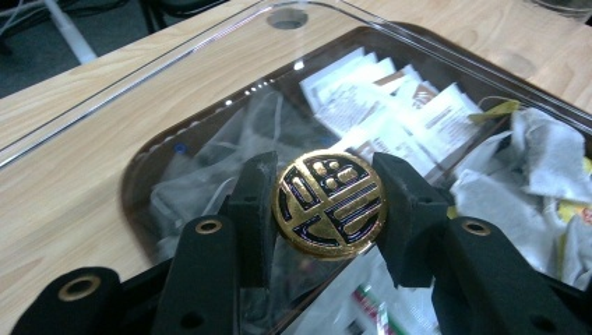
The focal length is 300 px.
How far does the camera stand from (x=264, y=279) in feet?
0.258

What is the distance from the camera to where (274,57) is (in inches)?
12.82

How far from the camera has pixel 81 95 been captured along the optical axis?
300 millimetres

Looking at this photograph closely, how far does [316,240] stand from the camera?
0.284 feet

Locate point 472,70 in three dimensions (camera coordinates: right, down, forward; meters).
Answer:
(0.134, -0.074, 0.228)

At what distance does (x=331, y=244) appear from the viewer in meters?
0.086

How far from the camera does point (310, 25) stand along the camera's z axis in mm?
359

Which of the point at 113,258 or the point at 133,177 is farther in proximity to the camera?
the point at 113,258

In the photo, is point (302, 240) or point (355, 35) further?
point (355, 35)

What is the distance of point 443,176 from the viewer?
181 mm

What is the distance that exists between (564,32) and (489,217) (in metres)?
0.317

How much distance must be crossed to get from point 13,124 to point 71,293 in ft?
1.053

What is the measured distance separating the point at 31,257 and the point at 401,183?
25.3cm

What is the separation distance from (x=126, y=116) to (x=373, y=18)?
0.295 meters

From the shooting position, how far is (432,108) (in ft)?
0.767

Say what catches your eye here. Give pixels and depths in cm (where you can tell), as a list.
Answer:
- clear lid [211,77]
- round gold-and-black knob [331,205]: 9.2 cm

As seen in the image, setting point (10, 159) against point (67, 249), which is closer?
point (67, 249)

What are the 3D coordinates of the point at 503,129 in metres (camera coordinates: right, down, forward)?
(0.137, -0.026, 0.199)
